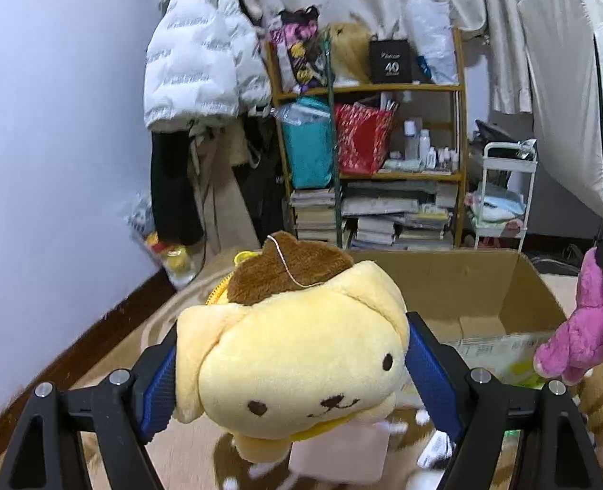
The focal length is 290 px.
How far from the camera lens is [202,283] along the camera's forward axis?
547mm

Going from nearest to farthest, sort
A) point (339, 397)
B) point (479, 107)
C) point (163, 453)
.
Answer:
1. point (339, 397)
2. point (163, 453)
3. point (479, 107)

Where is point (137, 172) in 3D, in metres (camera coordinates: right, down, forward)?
(-0.686, -0.299, 1.066)

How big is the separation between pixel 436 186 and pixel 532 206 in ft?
1.898

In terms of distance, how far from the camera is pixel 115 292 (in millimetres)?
1033

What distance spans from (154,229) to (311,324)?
1.125 meters

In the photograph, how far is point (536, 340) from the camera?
187mm

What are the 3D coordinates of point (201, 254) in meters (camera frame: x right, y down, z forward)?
(-0.408, 0.038, 1.150)

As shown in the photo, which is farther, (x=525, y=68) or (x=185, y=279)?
(x=185, y=279)

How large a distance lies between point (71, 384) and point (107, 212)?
2.312 feet

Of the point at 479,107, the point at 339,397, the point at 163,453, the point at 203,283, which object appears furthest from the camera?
the point at 479,107

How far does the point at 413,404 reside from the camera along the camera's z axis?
253mm

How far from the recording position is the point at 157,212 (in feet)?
3.290

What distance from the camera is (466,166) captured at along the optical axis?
879 millimetres

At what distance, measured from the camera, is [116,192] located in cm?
99.3

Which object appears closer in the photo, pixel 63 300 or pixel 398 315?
pixel 398 315

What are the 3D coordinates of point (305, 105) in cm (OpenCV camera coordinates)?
(1.3, -48.6, 94.9)

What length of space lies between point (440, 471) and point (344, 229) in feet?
3.278

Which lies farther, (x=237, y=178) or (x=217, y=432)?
(x=237, y=178)

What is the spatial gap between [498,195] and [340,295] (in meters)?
1.035

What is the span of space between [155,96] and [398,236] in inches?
39.01

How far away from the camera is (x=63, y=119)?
723 millimetres

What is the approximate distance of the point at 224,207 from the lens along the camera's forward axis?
44.05 inches
